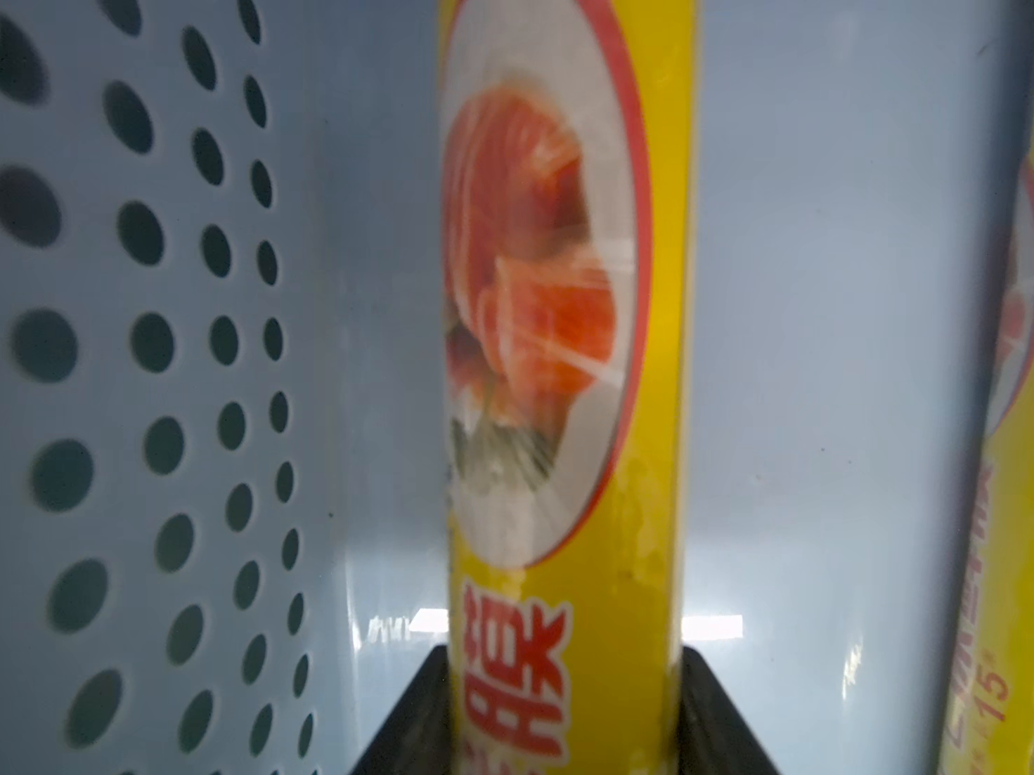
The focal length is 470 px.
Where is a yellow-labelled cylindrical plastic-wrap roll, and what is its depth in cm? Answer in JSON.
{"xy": [575, 411], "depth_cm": 6.5}
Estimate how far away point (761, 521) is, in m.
0.135
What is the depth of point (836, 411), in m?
0.131
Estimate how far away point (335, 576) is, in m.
0.122
